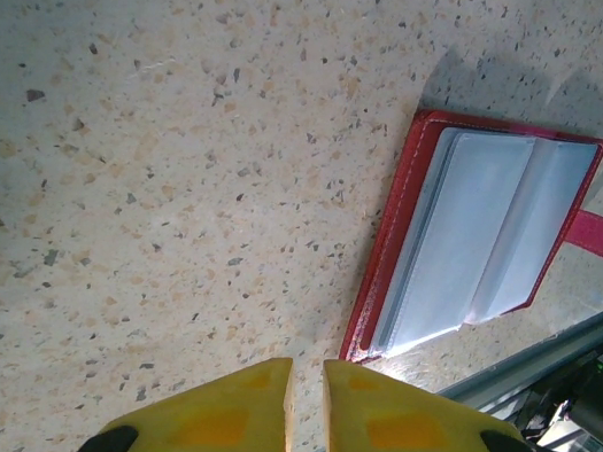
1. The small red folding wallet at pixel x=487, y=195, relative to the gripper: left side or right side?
Right.
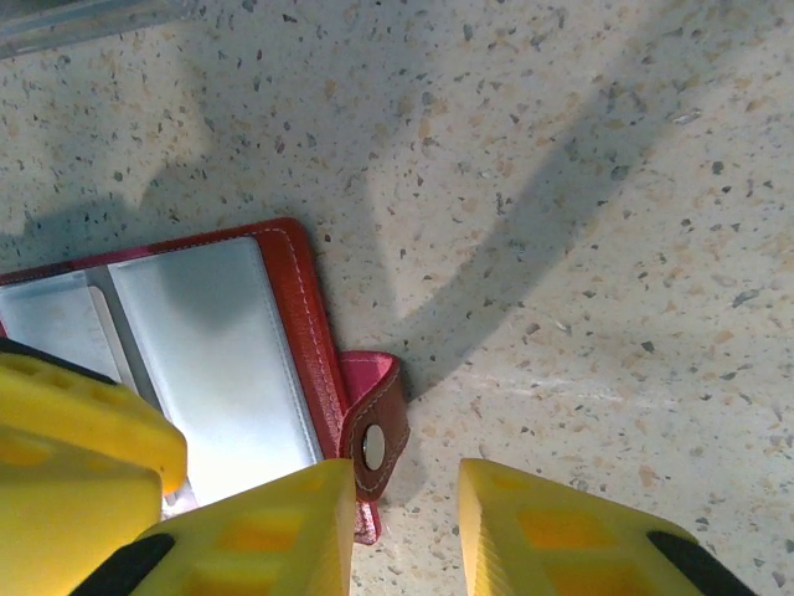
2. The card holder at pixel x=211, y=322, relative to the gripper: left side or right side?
Left.
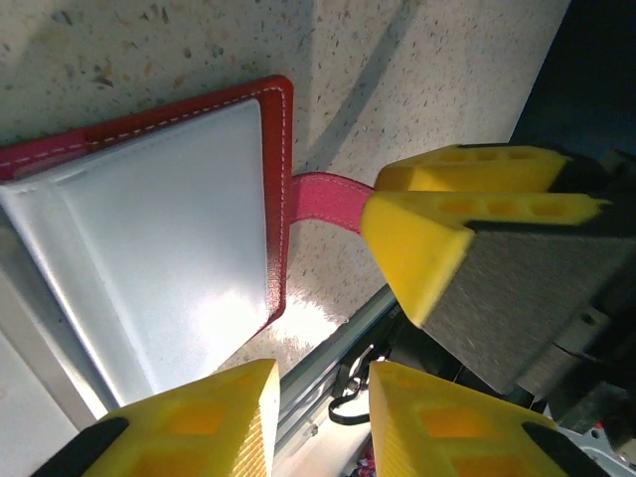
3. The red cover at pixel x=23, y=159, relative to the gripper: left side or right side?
Left.
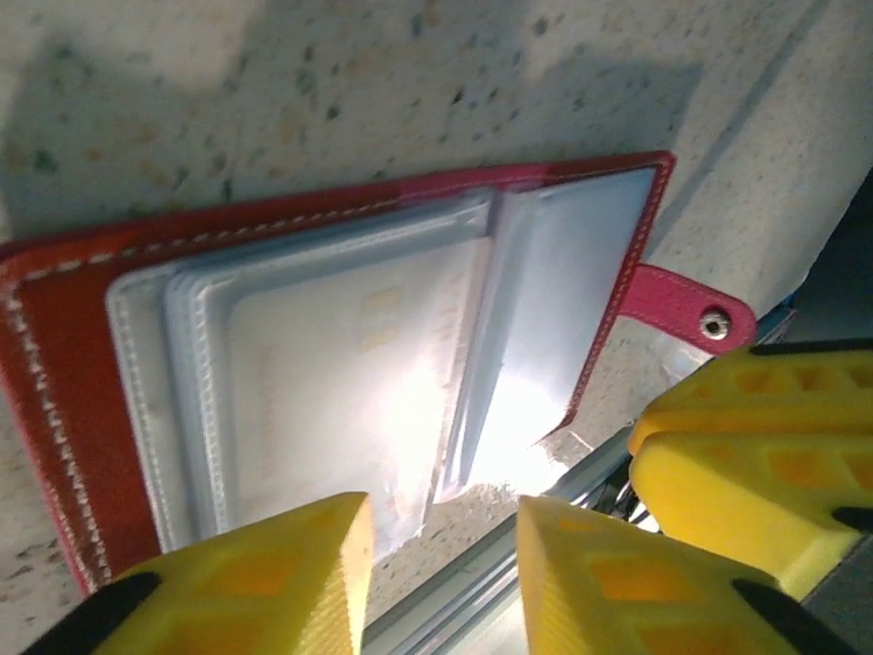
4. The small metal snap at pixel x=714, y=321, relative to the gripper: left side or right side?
Right.
